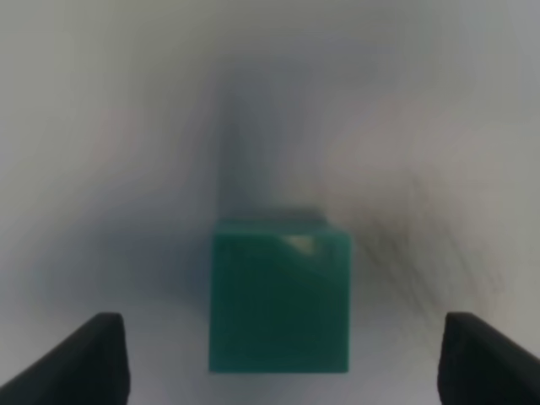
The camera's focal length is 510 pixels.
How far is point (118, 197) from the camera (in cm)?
18.2
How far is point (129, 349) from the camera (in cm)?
18.5
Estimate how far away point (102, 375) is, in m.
0.105
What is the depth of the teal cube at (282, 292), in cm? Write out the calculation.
Real size ~ 3.9 cm
Endpoints: (211, 291), (350, 294)
Apparent size = sqrt((350 - 211)**2 + (294 - 291)**2) = 139 px
Depth = focal length * real size / apparent size = 510 * 3.9 / 139 = 14.3 cm
